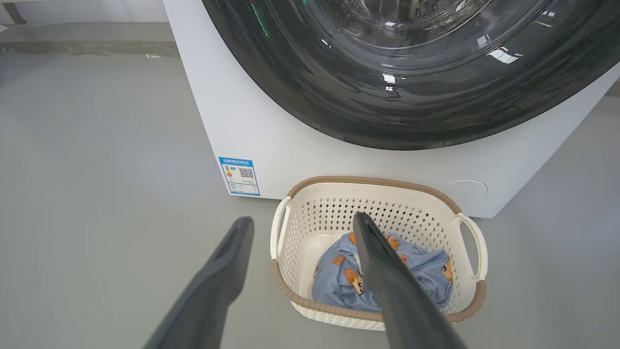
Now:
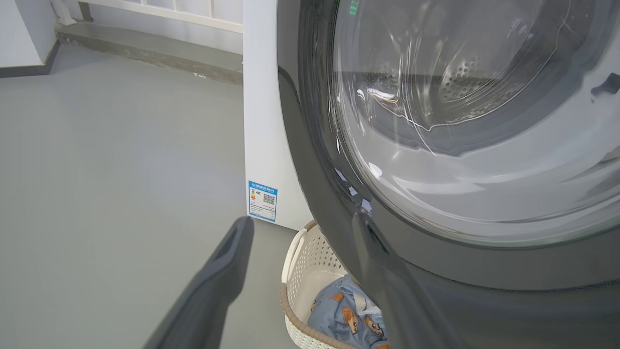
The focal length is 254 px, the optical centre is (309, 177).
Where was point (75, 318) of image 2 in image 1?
[70, 337]
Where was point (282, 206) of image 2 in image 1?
[262, 177]
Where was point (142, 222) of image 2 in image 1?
[120, 225]
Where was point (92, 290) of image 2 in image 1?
[82, 305]
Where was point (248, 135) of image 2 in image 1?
[202, 105]
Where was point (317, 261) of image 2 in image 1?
[312, 227]
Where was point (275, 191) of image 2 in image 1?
[250, 162]
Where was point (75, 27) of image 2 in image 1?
[8, 33]
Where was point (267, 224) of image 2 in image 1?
[250, 199]
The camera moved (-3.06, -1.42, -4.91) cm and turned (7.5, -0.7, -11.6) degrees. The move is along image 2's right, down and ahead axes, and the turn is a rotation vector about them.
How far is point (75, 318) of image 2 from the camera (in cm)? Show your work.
Same point in image 1: (70, 337)
Lens distortion: too large to triangulate
Depth by eye ≈ 39.5 cm
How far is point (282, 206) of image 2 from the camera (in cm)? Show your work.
Same point in image 1: (262, 177)
Lens distortion: small
Without the rotation = (262, 177) rotated by (-7.5, 0.7, 11.6) degrees = (263, 201)
Disparity in x = 263 − 282 = -19 px
Pixels from centre = 263 − 309 = -46 px
Depth = (focal length × move right − pixels from centre × move ahead) ÷ disparity = (254 × (-3.06) − (-46) × (-4.91)) ÷ (-19) = (-777.24 − 225.86) ÷ (-19) = -1003.1 ÷ (-19) = 52.8 cm
